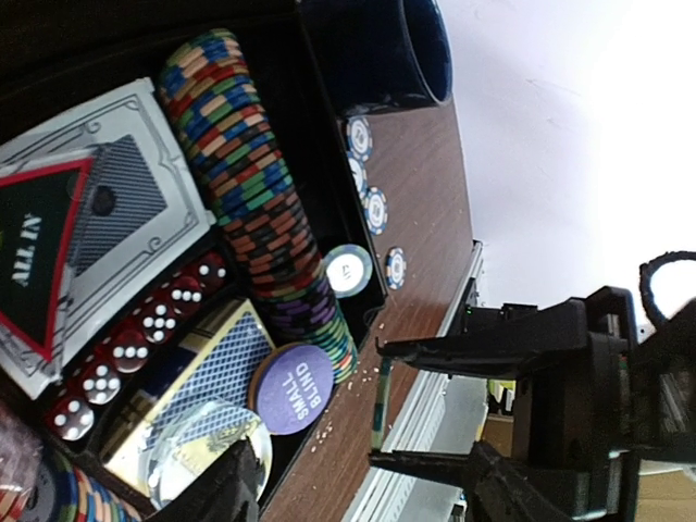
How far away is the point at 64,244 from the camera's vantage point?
0.080 meters

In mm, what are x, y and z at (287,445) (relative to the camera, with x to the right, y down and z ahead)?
(-35, 87, 167)

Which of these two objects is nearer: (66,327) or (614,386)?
(66,327)

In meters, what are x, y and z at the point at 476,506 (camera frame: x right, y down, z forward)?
(0.032, 0.062, 0.080)

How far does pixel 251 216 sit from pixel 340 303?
11.7cm

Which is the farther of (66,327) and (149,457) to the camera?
(149,457)

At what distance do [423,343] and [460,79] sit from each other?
569 millimetres

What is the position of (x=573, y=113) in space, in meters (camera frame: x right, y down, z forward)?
(0.361, -0.264, 0.502)

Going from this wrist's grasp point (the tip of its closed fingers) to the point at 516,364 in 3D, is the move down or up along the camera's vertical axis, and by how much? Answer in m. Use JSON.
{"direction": "up", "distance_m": 0.019}

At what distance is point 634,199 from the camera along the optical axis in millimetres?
527

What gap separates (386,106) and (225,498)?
7.97 inches

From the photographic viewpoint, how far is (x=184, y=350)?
0.426ft

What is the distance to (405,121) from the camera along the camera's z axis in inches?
14.45

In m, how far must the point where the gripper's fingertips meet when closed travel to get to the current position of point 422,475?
0.034

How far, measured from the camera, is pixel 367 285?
250 millimetres

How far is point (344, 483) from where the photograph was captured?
287 millimetres

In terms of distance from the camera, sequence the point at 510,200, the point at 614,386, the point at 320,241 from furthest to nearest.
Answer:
the point at 510,200 > the point at 320,241 > the point at 614,386

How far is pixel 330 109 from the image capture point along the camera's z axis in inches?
7.40

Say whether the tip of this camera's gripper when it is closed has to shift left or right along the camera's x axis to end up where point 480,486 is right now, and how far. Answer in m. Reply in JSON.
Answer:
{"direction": "right", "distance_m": 0.030}

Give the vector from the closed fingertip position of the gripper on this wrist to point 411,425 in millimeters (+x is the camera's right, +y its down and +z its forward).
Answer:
(65, 137, 328)

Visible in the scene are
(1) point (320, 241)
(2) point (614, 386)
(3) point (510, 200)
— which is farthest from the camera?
(3) point (510, 200)

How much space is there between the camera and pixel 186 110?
114 mm

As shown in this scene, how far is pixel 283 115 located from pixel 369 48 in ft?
0.195

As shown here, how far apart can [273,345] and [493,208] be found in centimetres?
59.6

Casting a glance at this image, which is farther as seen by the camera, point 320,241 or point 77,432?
point 320,241

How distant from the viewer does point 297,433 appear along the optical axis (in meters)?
0.173

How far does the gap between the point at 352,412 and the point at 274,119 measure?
234 millimetres
